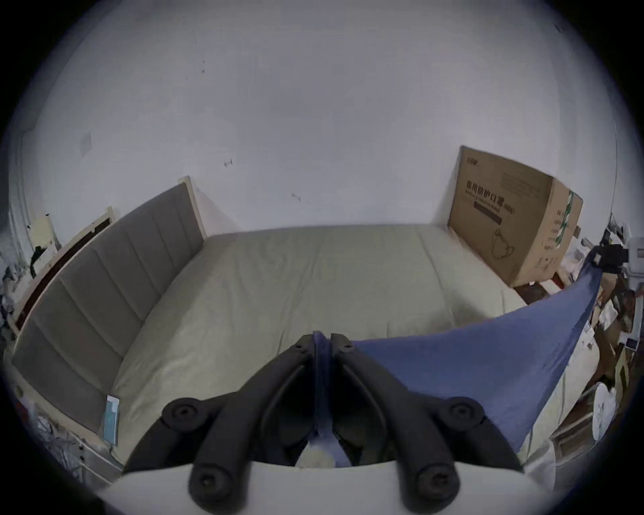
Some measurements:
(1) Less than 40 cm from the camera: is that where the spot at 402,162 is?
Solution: No.
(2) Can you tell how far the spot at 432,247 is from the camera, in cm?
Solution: About 81.4 cm.
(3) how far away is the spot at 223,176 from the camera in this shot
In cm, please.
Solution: About 85.6 cm.
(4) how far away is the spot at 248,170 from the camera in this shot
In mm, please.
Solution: About 853 mm.
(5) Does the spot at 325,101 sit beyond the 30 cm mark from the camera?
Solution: Yes.
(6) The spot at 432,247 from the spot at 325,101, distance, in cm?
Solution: About 84.9 cm.
